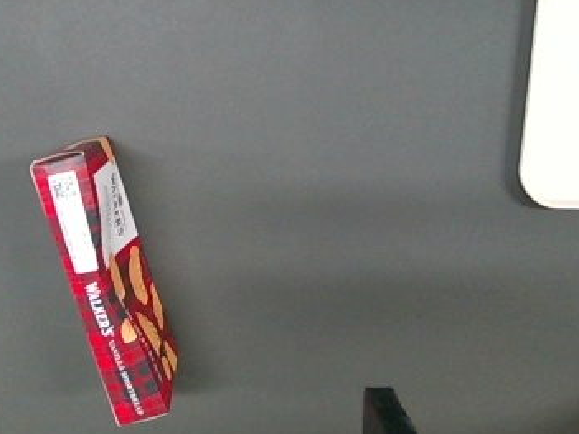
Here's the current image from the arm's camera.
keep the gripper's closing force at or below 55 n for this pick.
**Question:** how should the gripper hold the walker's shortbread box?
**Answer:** grip it gently across its narrow sides so the carton and the cookies don't get crushed.

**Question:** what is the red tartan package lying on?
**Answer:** it's lying on a plain grey surface.

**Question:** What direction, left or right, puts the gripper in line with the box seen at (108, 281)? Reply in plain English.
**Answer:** Easy: left.

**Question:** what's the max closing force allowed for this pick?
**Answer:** the closing force can be at most 55 n.

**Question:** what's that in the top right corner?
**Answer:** a white object with a rounded corner, partly out of view

